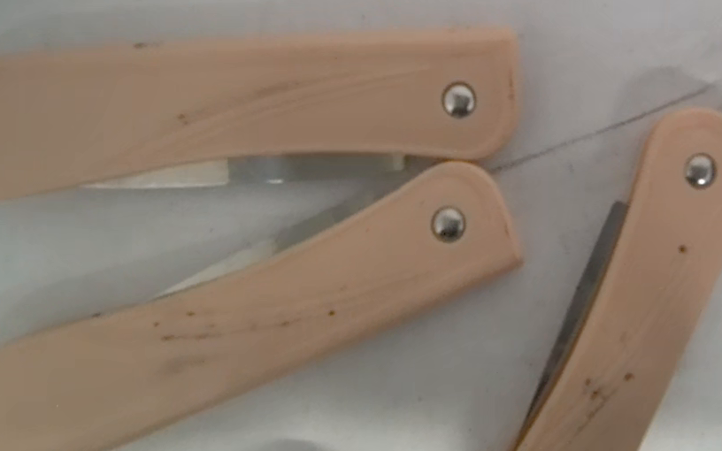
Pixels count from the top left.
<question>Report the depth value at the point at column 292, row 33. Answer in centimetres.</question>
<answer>10.9 cm</answer>
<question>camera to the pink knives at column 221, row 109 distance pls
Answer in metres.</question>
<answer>0.104 m</answer>
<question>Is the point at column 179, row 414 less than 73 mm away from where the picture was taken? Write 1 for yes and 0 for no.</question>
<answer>0</answer>
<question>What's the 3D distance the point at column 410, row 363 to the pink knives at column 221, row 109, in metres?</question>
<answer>0.054 m</answer>
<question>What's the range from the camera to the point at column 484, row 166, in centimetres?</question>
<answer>10.7 cm</answer>
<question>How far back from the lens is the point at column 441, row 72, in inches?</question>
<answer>3.9 in</answer>
